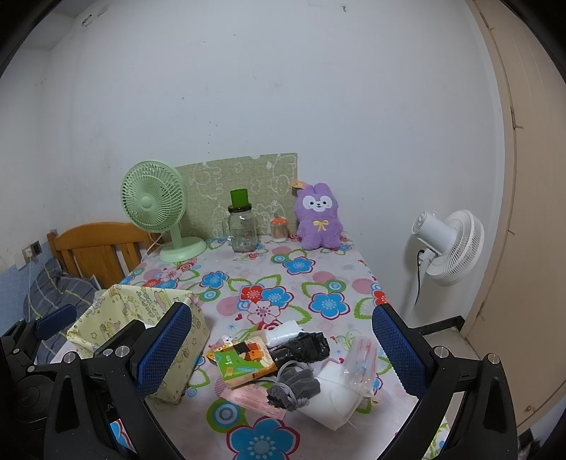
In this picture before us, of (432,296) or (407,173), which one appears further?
(432,296)

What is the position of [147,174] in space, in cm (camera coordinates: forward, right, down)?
(49.2, -36.5, -18.4)

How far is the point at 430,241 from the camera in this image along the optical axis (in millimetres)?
620

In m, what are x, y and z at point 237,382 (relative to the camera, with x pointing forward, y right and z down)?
(0.233, -0.055, 0.178)

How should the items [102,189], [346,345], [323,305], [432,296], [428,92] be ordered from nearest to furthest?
1. [346,345]
2. [323,305]
3. [428,92]
4. [102,189]
5. [432,296]

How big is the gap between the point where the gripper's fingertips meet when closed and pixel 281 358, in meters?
0.191

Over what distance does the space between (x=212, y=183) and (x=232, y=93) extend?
33.3 cm

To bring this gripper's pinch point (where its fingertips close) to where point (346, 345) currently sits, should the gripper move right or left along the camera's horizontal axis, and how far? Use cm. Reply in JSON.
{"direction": "right", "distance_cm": 10.4}

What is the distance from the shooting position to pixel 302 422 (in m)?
0.200

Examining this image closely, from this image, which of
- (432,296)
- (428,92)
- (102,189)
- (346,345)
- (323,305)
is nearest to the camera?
(346,345)

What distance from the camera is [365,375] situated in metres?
0.213

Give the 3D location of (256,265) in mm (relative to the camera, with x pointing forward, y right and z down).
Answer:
(587, -68, 63)

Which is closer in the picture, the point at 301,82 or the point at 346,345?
the point at 346,345

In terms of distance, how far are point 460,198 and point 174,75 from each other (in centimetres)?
128.5

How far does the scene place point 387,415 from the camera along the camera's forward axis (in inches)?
7.33

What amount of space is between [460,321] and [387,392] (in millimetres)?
1326

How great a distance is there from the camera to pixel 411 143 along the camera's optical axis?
653mm

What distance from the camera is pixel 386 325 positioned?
0.308ft

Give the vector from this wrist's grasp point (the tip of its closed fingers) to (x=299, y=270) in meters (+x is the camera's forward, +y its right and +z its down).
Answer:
(0.423, 0.046, 0.034)

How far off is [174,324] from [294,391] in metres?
0.191

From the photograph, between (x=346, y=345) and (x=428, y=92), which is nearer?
(x=346, y=345)

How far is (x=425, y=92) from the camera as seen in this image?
1.837 ft

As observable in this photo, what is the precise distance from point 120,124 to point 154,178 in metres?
0.470

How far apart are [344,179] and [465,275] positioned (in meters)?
0.541

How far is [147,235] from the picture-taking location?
0.765 metres

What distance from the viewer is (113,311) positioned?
31.4 cm

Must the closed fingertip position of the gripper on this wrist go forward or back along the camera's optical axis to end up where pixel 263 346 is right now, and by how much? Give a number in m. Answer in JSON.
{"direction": "forward", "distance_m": 0.144}
